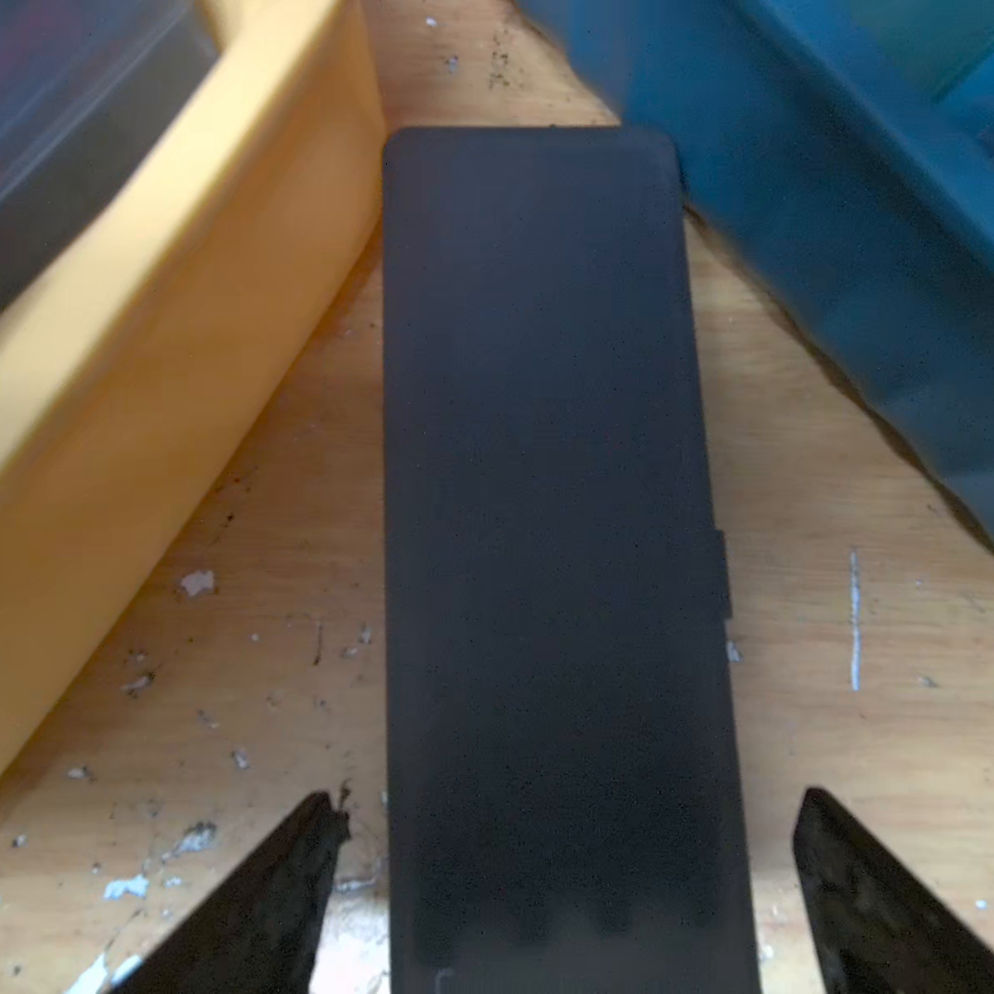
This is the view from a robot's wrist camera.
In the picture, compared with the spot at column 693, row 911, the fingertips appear higher.
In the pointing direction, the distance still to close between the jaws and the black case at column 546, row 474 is 4.1 centimeters.
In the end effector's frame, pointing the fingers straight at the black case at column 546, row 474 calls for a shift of 0.1 centimeters to the left and 4.2 centimeters up.
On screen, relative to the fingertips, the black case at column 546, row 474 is higher.
